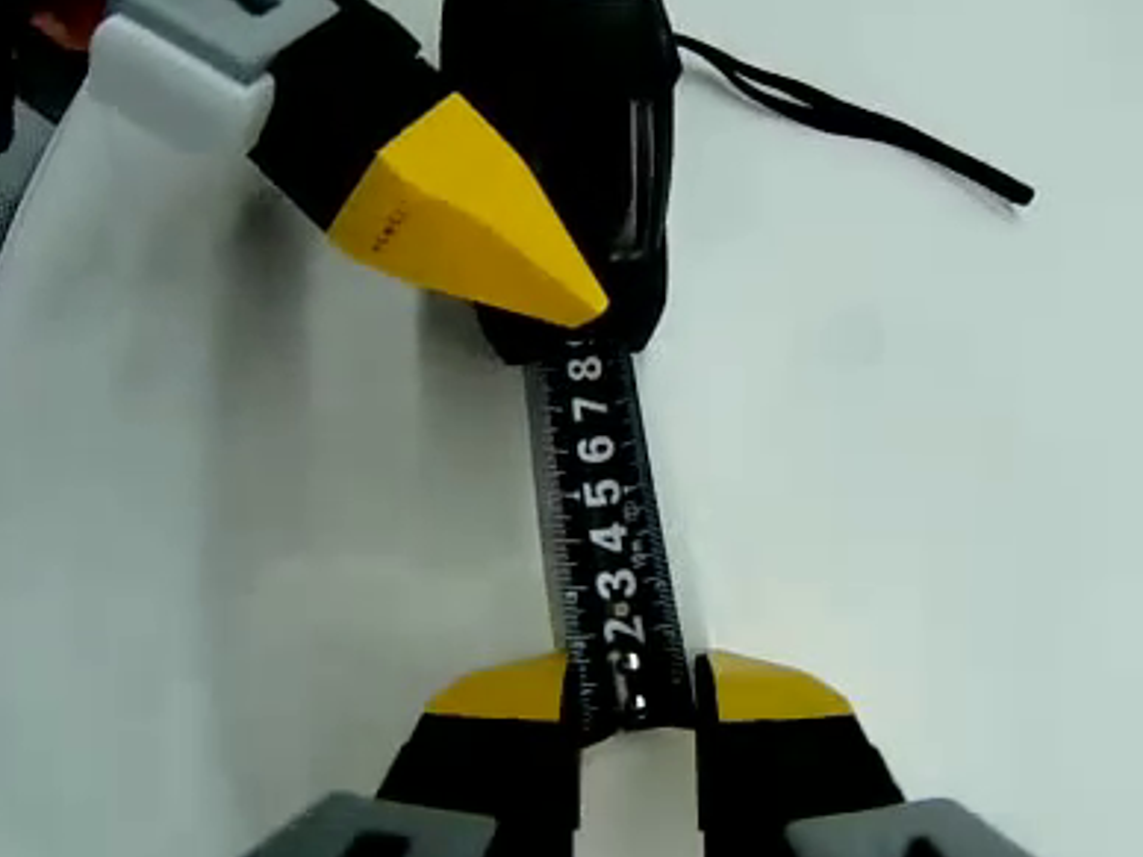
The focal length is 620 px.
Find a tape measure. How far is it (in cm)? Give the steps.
Location: (608, 563)
Endpoints: (545, 552), (660, 530)
Span in pixels = sqrt((660 - 545)**2 + (552 - 530)**2) = 117 px
Actual span ~ 2.4 cm
Distance = focal length * actual span / span in pixels = 620 * 2.4 / 117 = 12.7 cm
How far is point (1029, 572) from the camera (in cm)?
13.4
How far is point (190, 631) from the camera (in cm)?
11.5
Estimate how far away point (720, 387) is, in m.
0.152
